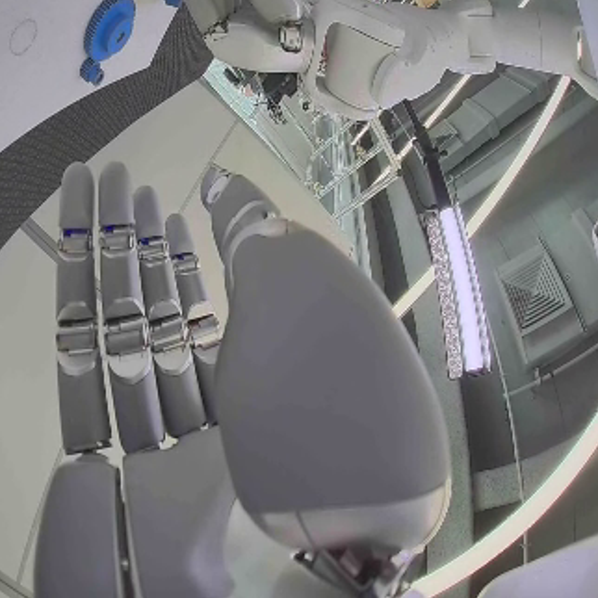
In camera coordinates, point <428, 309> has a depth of 253.6 cm.
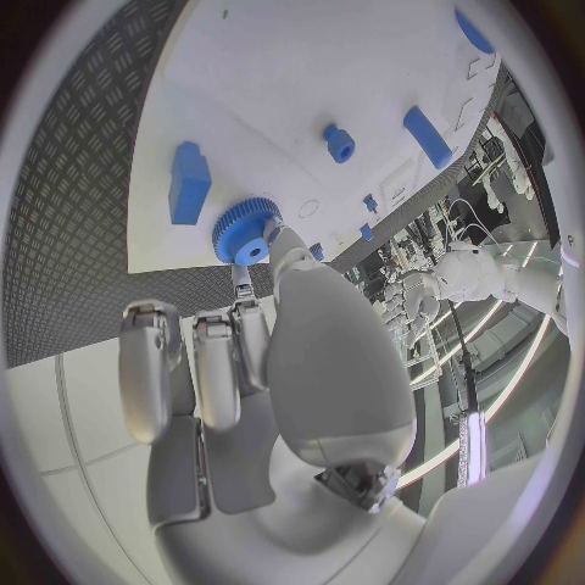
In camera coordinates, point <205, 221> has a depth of 10.4 cm.
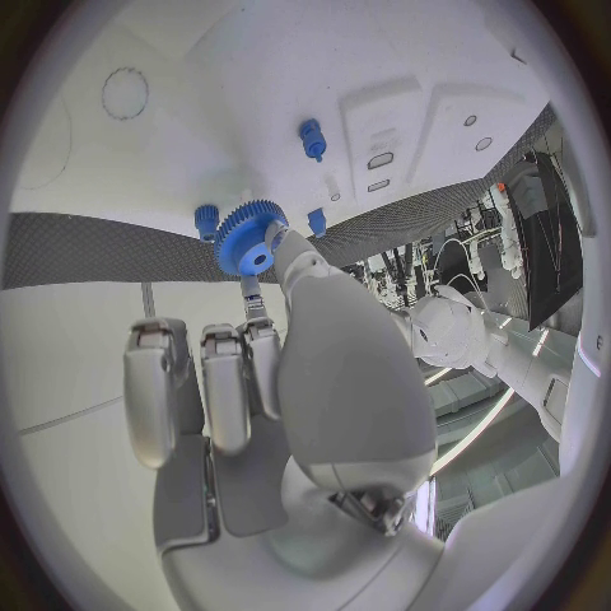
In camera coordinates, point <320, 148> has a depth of 8.9 cm.
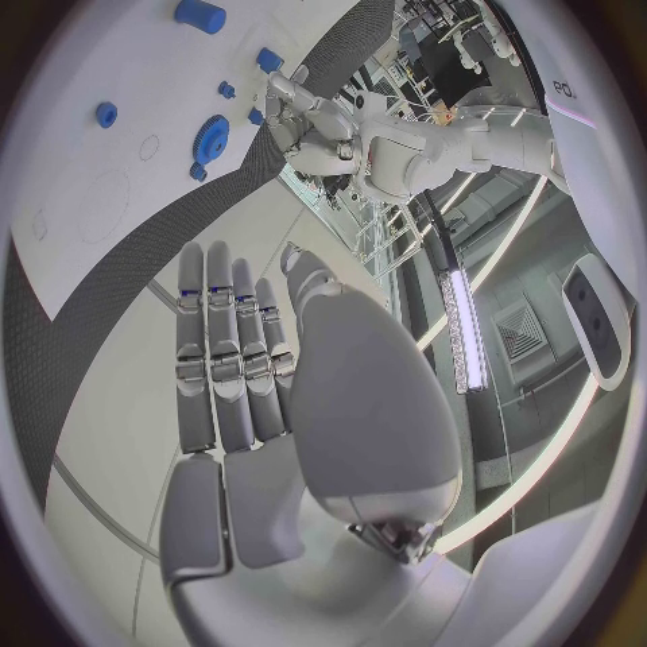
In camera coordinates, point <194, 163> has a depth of 18.5 cm.
